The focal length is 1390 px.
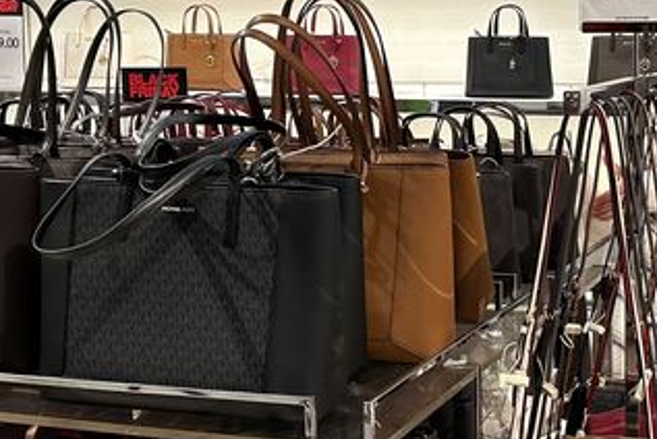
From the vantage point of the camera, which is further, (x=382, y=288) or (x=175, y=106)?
(x=175, y=106)

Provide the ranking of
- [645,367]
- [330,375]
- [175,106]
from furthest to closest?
1. [175,106]
2. [645,367]
3. [330,375]

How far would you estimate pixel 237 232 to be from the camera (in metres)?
1.73

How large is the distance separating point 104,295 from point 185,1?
384cm

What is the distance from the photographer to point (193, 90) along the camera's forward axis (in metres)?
5.13

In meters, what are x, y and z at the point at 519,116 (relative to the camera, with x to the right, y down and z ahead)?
(0.36, -0.20, 2.66)

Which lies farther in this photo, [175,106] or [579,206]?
[175,106]

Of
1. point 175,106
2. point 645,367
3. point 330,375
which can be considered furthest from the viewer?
point 175,106

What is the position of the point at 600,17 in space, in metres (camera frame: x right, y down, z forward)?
(0.53, -0.40, 2.69)

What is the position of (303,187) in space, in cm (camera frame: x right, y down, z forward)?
(-3, -4, 171)

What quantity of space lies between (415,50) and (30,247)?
3.36 metres

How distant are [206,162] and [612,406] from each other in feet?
3.55

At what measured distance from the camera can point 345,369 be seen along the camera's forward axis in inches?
68.6

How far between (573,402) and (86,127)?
1.24m

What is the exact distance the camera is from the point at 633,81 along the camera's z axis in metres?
2.38

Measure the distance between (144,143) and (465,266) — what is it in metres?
0.51

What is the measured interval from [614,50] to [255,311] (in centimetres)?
229

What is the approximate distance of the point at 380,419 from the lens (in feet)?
5.58

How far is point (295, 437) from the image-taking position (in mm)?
1699

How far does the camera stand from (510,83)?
4.58 metres

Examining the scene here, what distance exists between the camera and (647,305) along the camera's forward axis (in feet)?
7.42

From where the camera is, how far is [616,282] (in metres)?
2.46

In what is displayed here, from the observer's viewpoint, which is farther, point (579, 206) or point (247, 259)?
point (579, 206)
